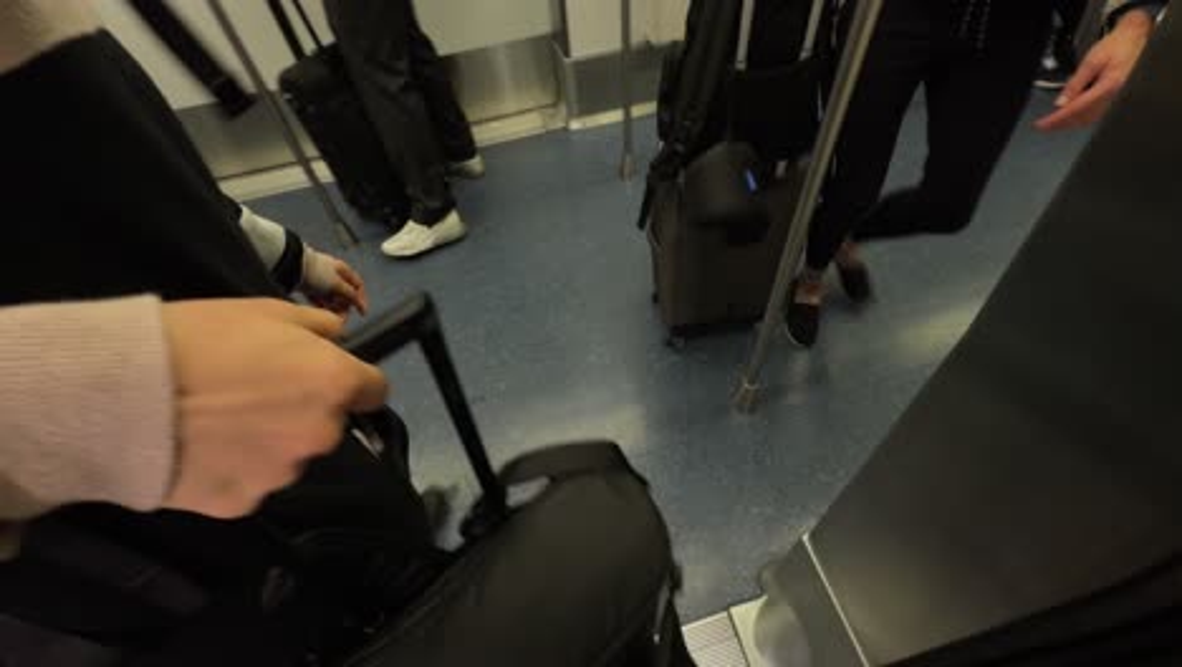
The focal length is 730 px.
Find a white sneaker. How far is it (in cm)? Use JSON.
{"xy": [425, 236], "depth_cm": 201.1}
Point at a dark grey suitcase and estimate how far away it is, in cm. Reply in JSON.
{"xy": [716, 261], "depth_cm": 150.8}
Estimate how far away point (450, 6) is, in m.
2.070
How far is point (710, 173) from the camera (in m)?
1.297
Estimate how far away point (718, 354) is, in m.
1.696
